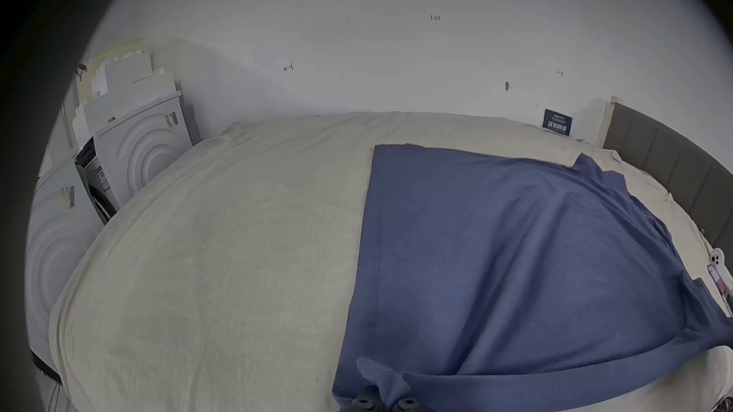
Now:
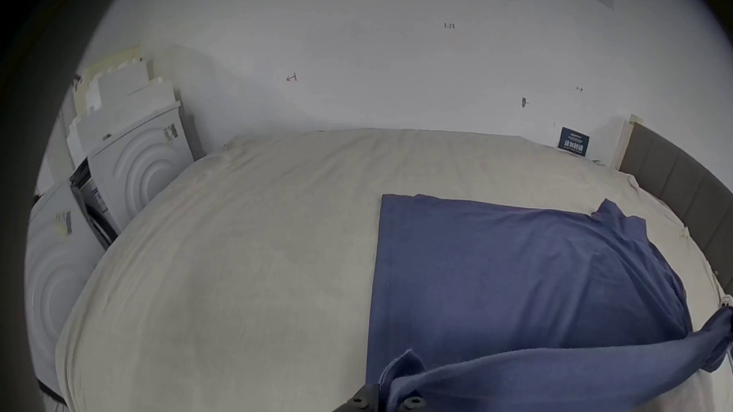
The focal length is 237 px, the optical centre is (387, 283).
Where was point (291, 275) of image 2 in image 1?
[292, 197]
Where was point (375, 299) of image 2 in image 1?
[369, 204]
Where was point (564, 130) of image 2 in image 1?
[547, 111]
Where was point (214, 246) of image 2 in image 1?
[219, 190]
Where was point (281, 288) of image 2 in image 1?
[282, 205]
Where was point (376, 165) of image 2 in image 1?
[368, 131]
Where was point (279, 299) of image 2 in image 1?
[280, 212]
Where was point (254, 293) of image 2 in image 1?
[256, 212]
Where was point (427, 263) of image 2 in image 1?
[415, 183]
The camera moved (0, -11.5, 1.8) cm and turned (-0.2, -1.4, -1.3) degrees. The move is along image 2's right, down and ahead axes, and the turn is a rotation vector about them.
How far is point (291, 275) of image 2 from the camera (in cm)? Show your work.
Same point in image 1: (292, 197)
Lens distortion: too large to triangulate
Depth ≈ 28.7 cm
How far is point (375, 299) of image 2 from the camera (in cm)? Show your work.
Same point in image 1: (369, 204)
Lens distortion: small
With the camera's turn undone = (369, 204) rotated by (0.2, 1.4, 1.3) degrees = (377, 203)
Shift in y = 203 − 299 = -96 px
Pixels from centre = 203 − 283 = -80 px
Depth = (focal length × move down − pixels from centre × move ahead) / shift = (237 × (-11.5) − (-80) × 1.8) / (-96) = (-2725.5 − (-144)) / (-96) = -2581.5 / (-96) = 26.9 cm
